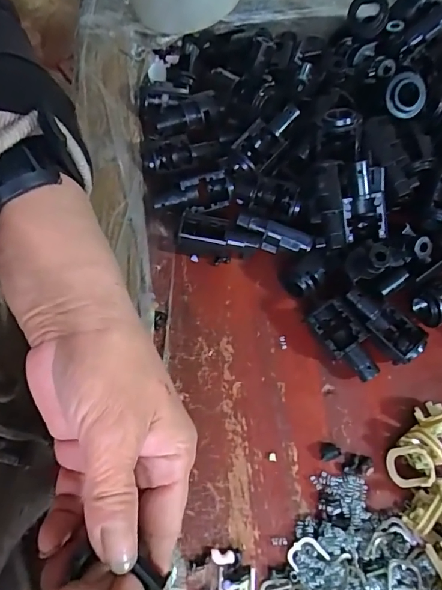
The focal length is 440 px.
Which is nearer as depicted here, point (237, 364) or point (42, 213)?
point (42, 213)

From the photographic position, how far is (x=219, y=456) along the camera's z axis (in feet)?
0.81

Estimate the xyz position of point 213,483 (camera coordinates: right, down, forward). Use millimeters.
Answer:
(-4, 104, 241)

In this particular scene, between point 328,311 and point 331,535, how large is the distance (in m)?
0.12

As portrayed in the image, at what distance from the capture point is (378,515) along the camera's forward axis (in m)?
0.24

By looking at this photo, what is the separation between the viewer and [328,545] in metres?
0.23

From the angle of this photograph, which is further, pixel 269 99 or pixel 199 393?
pixel 269 99

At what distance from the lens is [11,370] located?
266 mm

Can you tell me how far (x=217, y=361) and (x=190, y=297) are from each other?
45mm

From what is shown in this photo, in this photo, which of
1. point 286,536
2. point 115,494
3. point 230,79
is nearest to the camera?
point 115,494

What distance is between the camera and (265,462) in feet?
0.81

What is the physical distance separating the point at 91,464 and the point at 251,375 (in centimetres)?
12.1

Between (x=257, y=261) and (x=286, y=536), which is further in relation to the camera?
(x=257, y=261)

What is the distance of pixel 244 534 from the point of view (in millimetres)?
233

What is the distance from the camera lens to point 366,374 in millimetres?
253

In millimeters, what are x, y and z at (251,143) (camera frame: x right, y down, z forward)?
(20, -100, 288)

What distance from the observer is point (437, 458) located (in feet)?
0.78

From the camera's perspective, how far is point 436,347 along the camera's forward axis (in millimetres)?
279

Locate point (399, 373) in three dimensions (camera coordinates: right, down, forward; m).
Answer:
(0.112, 0.049, 0.273)

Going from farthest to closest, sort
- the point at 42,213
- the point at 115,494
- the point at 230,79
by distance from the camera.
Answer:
the point at 230,79, the point at 42,213, the point at 115,494

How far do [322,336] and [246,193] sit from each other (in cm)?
10.6

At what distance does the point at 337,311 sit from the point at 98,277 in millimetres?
147

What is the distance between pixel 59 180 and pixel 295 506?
0.21 m
